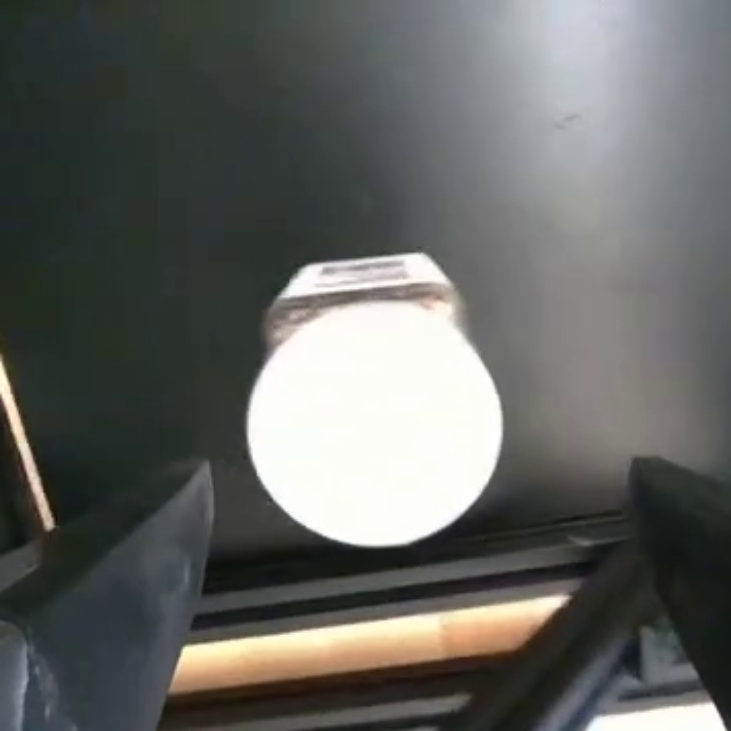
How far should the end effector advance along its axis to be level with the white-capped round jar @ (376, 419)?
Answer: Estimated 2.1 centimetres.
